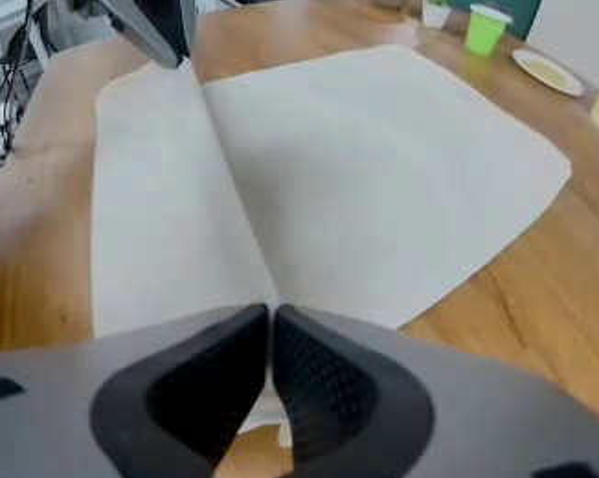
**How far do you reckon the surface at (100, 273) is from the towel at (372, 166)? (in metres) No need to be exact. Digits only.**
0.23

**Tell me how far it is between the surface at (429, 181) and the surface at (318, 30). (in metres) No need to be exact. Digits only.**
0.35

